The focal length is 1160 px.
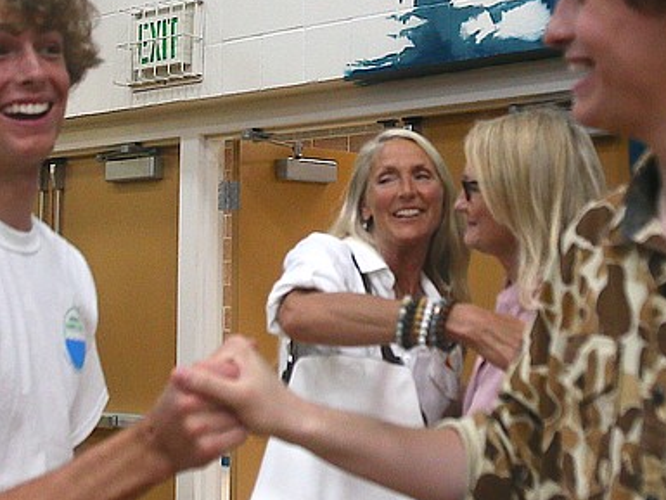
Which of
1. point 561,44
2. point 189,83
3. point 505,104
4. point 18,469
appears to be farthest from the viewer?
point 189,83

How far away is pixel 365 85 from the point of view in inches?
150

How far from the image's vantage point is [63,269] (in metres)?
1.46

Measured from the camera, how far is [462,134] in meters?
3.66

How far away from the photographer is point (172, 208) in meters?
4.52

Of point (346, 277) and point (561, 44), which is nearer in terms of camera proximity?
point (561, 44)

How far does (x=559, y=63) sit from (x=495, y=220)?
130 cm

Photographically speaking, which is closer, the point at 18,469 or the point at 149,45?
the point at 18,469

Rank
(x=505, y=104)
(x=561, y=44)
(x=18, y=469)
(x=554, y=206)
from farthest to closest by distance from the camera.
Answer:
1. (x=505, y=104)
2. (x=554, y=206)
3. (x=18, y=469)
4. (x=561, y=44)

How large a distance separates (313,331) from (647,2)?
3.93ft

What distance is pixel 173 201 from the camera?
4.53 m

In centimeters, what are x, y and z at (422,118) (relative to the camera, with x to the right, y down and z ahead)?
(29, -41, 373)

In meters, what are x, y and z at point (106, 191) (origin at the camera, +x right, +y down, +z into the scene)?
(-0.90, -0.22, 4.79)

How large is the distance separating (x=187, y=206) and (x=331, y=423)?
133 inches

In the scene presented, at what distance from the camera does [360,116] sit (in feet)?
12.7

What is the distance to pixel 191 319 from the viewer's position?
4.32 meters

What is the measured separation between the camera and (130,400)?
15.0ft

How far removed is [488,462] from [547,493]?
0.07 meters

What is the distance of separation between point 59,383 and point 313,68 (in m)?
2.68

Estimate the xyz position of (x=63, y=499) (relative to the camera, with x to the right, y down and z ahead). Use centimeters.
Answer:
(-25, 24, 109)

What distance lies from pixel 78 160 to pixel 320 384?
3079 millimetres

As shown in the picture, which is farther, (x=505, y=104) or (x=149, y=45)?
(x=149, y=45)

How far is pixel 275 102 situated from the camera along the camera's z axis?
13.6ft
